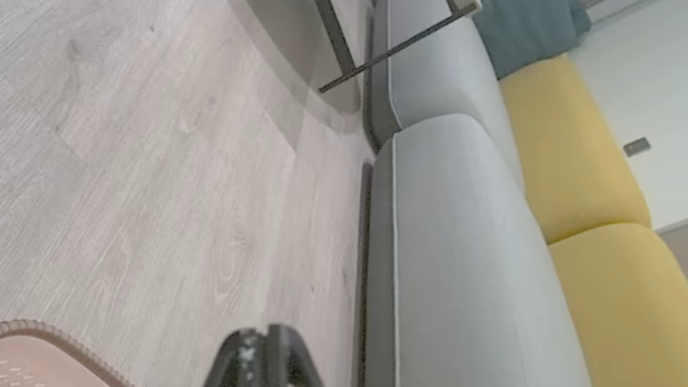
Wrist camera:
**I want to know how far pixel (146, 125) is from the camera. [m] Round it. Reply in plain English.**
Pixel (146, 125) has a depth from the camera of 0.97 meters.

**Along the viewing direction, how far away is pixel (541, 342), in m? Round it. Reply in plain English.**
In camera coordinates, pixel (541, 342) has a depth of 1.15 meters.

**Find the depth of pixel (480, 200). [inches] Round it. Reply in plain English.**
From the lens, pixel (480, 200) is about 59 inches away.

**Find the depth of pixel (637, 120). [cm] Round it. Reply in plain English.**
From where the picture was taken, pixel (637, 120) is about 309 centimeters away.

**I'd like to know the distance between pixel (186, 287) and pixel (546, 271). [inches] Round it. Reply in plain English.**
The real-world distance between pixel (186, 287) and pixel (546, 271) is approximately 38 inches.

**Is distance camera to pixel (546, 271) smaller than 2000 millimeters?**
Yep.

